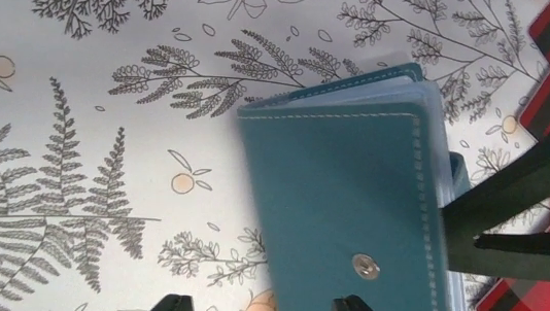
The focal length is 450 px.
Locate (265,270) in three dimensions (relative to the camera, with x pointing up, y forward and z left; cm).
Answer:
(-4.8, 18.6, 0.4)

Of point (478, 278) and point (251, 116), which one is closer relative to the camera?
point (251, 116)

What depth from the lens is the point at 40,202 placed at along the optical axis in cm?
15.3

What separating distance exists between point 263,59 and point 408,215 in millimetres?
84

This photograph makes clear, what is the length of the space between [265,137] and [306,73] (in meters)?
0.041

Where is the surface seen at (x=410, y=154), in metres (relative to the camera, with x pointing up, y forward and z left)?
(0.000, 0.117, -0.035)

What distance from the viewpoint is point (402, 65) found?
19.1cm

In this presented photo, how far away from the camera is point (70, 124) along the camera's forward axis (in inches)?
6.03

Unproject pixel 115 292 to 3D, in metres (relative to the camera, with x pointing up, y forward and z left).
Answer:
(-0.052, 0.166, 0.060)

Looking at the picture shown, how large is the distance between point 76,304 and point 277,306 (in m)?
0.077

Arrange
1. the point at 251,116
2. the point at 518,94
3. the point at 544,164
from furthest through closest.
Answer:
the point at 518,94 → the point at 251,116 → the point at 544,164

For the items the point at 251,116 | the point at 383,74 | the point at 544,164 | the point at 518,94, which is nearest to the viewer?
the point at 544,164

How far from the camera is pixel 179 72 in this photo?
0.537ft

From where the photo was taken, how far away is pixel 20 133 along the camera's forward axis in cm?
14.8

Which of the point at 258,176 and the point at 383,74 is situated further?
the point at 383,74

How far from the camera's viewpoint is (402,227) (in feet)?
0.415

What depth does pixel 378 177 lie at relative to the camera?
126 mm

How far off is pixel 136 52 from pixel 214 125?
0.039 metres

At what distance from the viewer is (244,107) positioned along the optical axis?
0.545ft

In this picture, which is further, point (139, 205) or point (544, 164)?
point (139, 205)

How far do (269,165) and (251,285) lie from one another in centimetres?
5.9

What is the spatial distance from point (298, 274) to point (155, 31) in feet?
0.336

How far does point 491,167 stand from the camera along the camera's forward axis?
219mm
